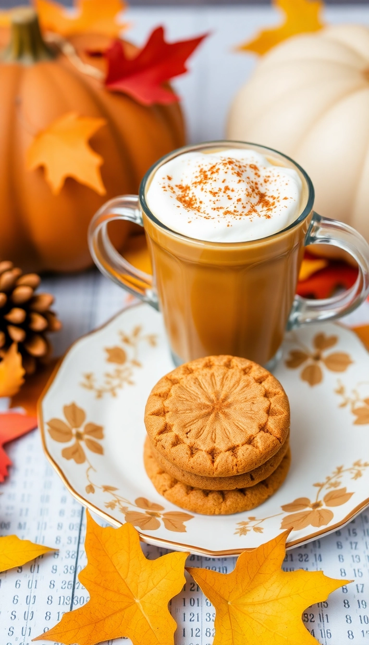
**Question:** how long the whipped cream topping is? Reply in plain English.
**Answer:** At its longest, the whipped cream topping measures roughly 7.3cm.

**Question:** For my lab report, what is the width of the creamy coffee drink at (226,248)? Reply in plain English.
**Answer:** The physical width of the creamy coffee drink at (226,248) comes out to 7.5cm.

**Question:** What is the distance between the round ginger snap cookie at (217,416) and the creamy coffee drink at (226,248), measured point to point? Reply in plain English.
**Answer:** The round ginger snap cookie at (217,416) and the creamy coffee drink at (226,248) sit about 7.7cm from each other.

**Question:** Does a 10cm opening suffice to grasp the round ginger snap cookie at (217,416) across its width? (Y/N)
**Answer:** Y.

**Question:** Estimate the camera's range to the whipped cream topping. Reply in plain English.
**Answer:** Measured from the camera, the whipped cream topping is 44.5cm away.

